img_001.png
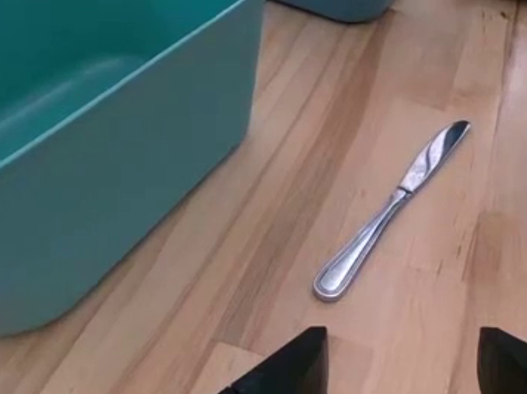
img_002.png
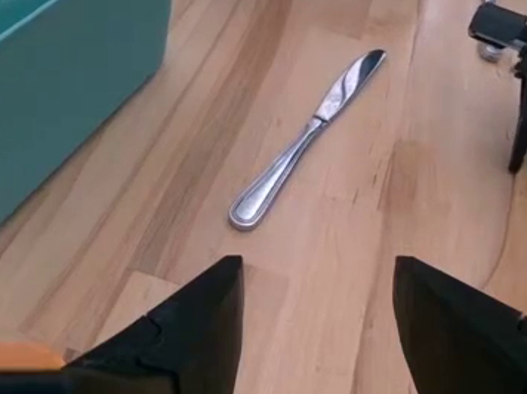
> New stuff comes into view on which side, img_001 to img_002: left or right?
Right.
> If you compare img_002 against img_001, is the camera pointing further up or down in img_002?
Down.
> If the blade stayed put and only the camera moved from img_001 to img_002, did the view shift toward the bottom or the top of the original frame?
The bottom.
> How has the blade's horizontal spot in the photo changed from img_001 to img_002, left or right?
Left.
